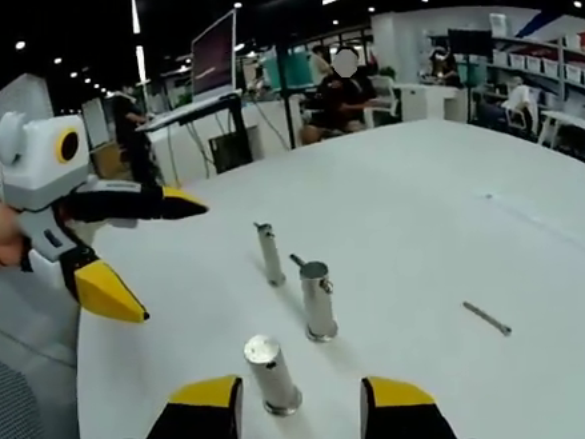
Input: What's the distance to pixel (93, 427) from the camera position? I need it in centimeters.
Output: I'd estimate 13.6 centimetres.
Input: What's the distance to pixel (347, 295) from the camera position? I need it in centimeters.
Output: I'd estimate 24.3 centimetres.
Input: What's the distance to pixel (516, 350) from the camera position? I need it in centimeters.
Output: I'd estimate 15.1 centimetres.
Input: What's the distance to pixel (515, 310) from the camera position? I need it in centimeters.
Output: I'd estimate 18.5 centimetres.
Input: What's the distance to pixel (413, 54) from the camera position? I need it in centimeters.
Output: I'd estimate 432.5 centimetres.
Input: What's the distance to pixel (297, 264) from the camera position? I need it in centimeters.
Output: I'd estimate 29.1 centimetres.
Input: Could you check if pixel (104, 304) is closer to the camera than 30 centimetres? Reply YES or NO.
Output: YES.
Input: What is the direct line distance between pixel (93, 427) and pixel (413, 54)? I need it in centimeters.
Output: Estimated: 587.9 centimetres.
